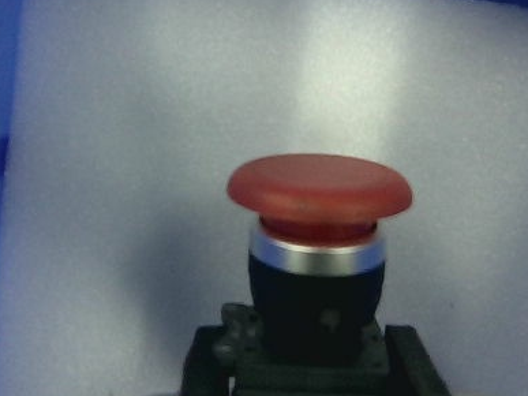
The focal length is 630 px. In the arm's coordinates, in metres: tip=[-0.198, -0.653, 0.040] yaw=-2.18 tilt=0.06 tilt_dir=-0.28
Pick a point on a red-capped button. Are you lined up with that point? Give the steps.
Red-capped button: at (314, 198)
Where the gripper would land: (304, 365)
Offset right in the image ≈ 0.001 m
Offset up in the image ≈ 0.047 m
Image right, in the arm's axes = (cos(yaw), sin(yaw)) = (cos(-2.18), sin(-2.18)) = (-0.572, -0.820)
Image up, in the arm's axes = (-sin(yaw), cos(yaw)) = (0.820, -0.572)
Move = offset right · image right + offset up · image up = 0.001 · (-0.572, -0.820) + 0.047 · (0.820, -0.572) = (0.038, -0.028) m
Goal = tip + move = (-0.198, -0.653) + (0.038, -0.028) = (-0.160, -0.681) m
Distance to move = √(0.038² + (-0.028)²) = 0.047 m
Lined up (within 0.02 m)? 0.047 ≥ 0.02, so no
